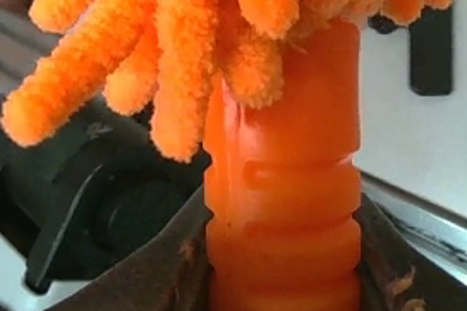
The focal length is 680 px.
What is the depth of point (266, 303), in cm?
9.7
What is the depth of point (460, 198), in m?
0.325
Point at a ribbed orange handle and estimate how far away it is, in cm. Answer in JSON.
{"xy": [282, 186], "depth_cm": 9.9}
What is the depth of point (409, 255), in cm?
10.4
